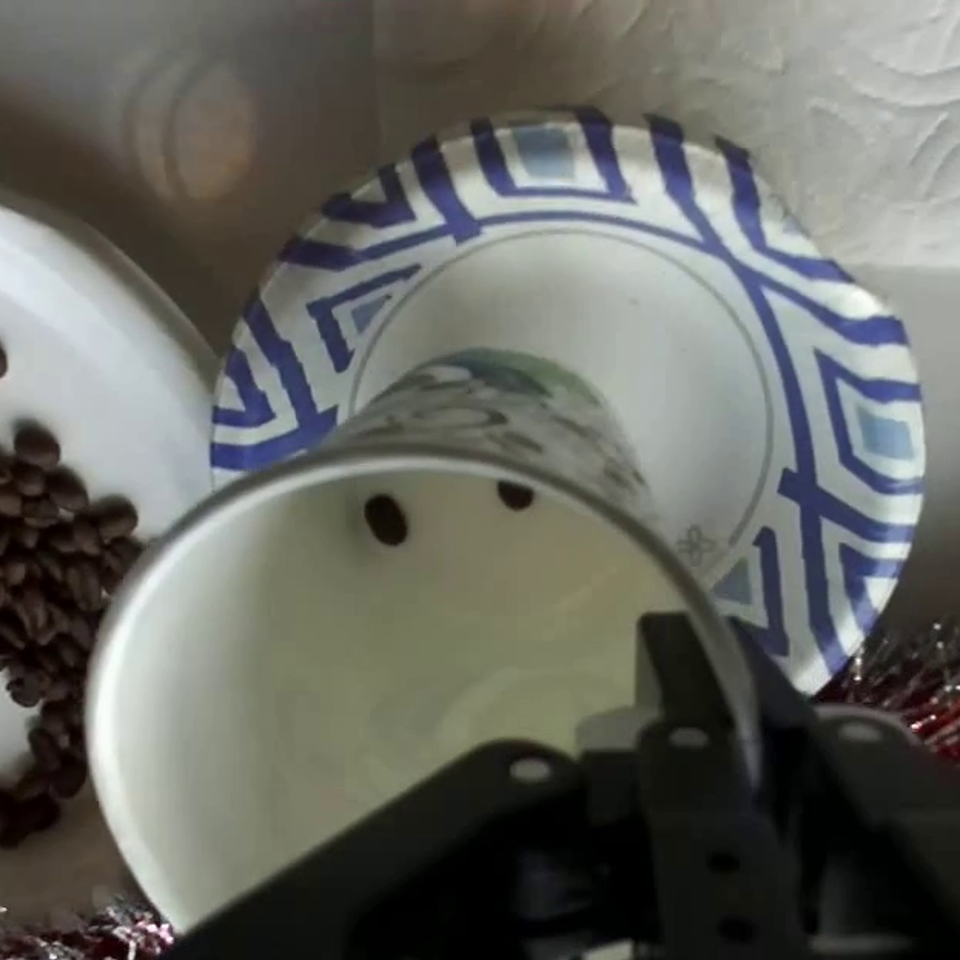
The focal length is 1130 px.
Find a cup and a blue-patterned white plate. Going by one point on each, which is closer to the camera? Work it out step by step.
Cup: pixel (373, 618), depth ≈ 21.6 cm
Blue-patterned white plate: pixel (578, 241), depth ≈ 24.0 cm
Comparison: 21.6 < 24.0
Answer: cup
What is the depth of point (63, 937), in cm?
29.8
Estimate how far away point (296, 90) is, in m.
0.23
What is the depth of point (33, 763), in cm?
30.5
